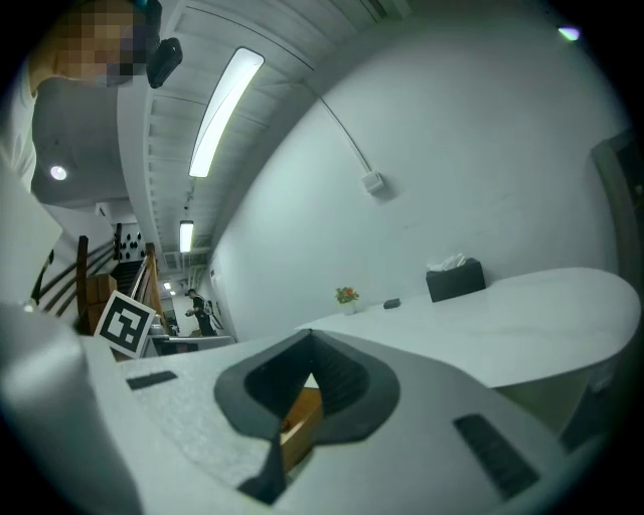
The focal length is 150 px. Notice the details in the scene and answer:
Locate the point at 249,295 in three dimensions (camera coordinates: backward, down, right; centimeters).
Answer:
(-174.5, 47.7, -83.0)

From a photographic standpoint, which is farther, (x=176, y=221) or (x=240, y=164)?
(x=176, y=221)

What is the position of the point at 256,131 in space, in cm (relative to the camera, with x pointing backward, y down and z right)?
(-123.6, -128.1, -62.1)

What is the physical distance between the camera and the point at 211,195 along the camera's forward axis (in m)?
1.827

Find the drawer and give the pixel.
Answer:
[300, 417]

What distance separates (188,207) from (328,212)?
222.1 cm

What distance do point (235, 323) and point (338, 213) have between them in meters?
2.480

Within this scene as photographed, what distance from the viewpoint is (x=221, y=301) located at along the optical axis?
2.663 m

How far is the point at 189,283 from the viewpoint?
3.679 m

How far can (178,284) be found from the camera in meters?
3.494

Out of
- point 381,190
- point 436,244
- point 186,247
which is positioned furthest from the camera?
point 186,247

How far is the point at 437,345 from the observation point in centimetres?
25.3

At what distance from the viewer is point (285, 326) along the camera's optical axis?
4.268 feet

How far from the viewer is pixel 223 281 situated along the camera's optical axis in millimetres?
2394

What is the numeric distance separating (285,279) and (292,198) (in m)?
0.636

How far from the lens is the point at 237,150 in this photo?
1.365 meters

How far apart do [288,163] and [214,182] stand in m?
1.256

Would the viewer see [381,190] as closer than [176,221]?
Yes
